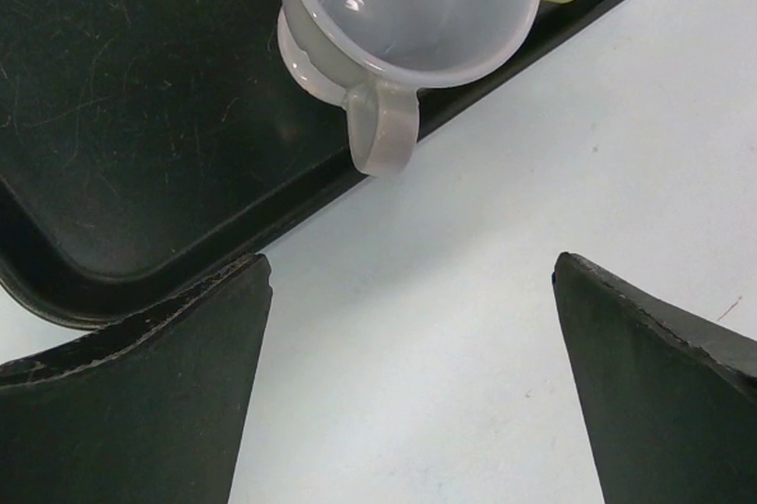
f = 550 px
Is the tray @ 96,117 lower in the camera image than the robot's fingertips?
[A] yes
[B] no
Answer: B
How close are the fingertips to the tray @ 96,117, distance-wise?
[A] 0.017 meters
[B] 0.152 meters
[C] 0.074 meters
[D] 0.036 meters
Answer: B
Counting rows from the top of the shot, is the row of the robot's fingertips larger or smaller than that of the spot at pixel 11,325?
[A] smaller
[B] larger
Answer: A
